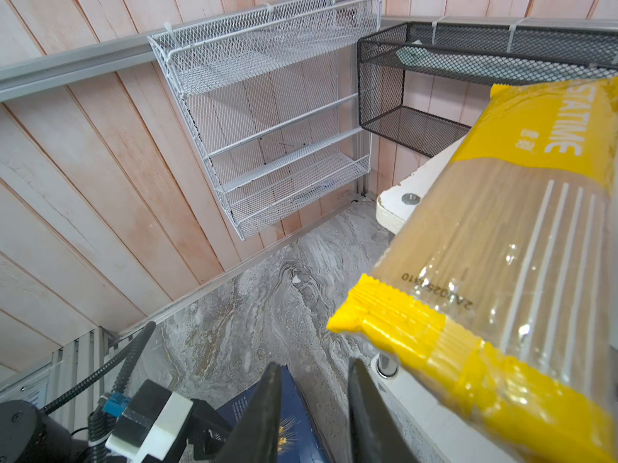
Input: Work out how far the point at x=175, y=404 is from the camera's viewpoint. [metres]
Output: Approx. 0.223 metres
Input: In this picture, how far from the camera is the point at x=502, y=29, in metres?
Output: Approx. 0.324 metres
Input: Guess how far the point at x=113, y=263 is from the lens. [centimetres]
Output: Approx. 52.5 centimetres
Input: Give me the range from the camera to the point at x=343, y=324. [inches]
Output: Approx. 4.2 inches
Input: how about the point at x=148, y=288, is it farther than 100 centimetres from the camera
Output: No
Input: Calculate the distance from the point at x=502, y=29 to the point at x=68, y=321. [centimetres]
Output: Approx. 87.1 centimetres
